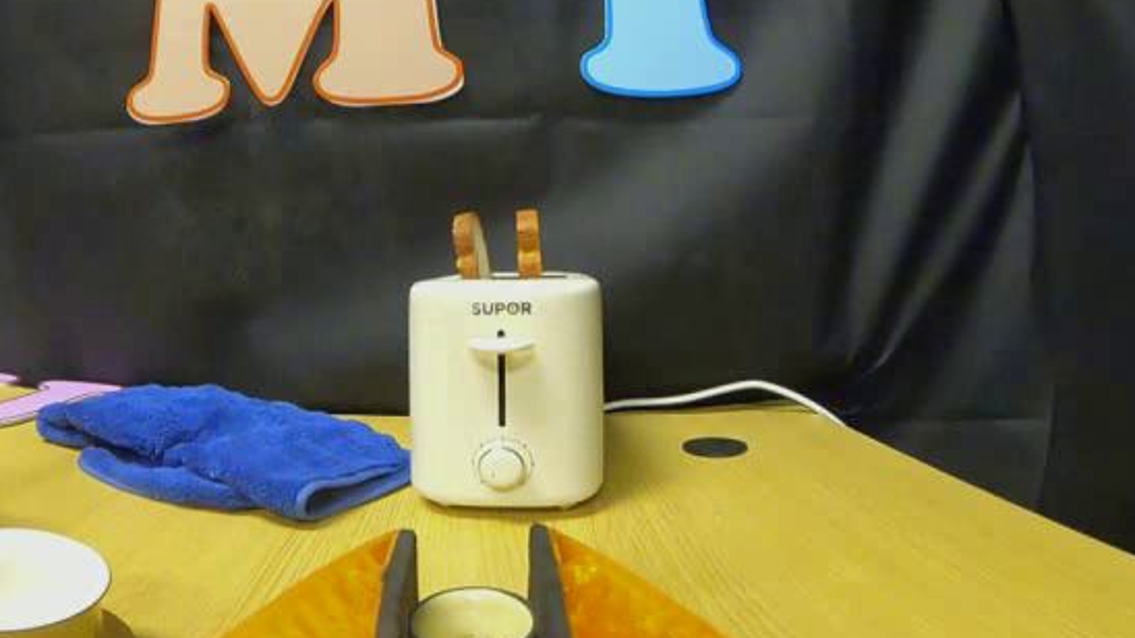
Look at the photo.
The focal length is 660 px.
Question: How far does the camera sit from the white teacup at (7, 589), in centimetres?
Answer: Its depth is about 17.2 centimetres.

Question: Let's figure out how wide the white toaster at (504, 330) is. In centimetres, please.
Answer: I'd put it at 12.3 centimetres.

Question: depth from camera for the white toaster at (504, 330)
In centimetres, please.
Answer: Looks like 40.3 centimetres.

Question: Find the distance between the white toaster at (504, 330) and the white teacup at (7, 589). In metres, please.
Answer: 0.314 metres or so.

